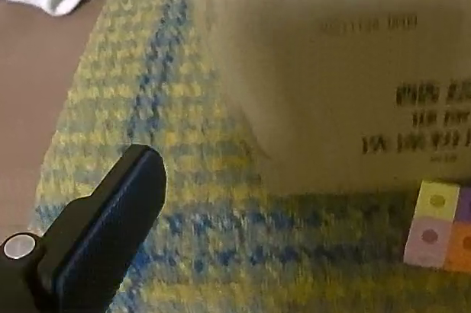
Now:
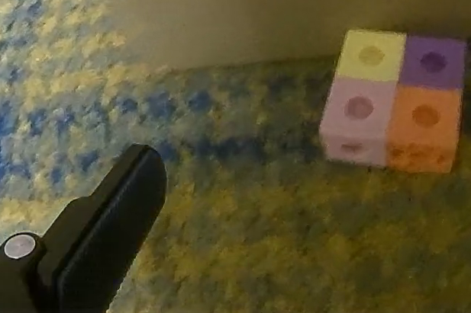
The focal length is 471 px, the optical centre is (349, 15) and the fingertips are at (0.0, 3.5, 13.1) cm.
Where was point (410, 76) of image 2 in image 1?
[462, 216]
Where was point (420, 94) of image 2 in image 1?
[468, 228]
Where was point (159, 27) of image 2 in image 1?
[292, 174]
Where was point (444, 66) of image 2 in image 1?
out of view
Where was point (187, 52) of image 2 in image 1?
[305, 186]
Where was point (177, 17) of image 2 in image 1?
[306, 169]
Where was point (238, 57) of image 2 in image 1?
[340, 190]
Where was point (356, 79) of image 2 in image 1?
[427, 217]
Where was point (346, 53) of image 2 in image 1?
[421, 199]
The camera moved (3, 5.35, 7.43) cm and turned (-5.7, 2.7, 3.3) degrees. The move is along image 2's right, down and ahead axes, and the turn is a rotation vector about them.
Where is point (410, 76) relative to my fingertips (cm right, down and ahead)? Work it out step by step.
In image 1: (462, 216)
Lens distortion: too large to triangulate
Depth by eye ≈ 14.2 cm
Right of the camera = (x - centre x) * depth / focal length = (410 - 349) * 14.2 / 471 = 1.8 cm
Down from the camera = (y - centre y) * depth / focal length = (76 - 15) * 14.2 / 471 = 1.8 cm
From the fingertips = (right, down, depth) - fingertips = (1.8, 1.8, 14.2) - (0.0, 3.5, 13.1) = (1.8, -1.7, 1.1) cm
Would closing now pinch that exact spot? no
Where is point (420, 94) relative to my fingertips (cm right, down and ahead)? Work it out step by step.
In image 1: (468, 228)
Lens distortion: too large to triangulate
Depth by eye ≈ 13.7 cm
Right of the camera = (x - centre x) * depth / focal length = (420 - 349) * 13.7 / 471 = 2.1 cm
Down from the camera = (y - centre y) * depth / focal length = (94 - 15) * 13.7 / 471 = 2.3 cm
From the fingertips = (right, down, depth) - fingertips = (2.1, 2.3, 13.7) - (0.0, 3.5, 13.1) = (2.1, -1.2, 0.6) cm
Would closing now pinch that exact spot? maybe
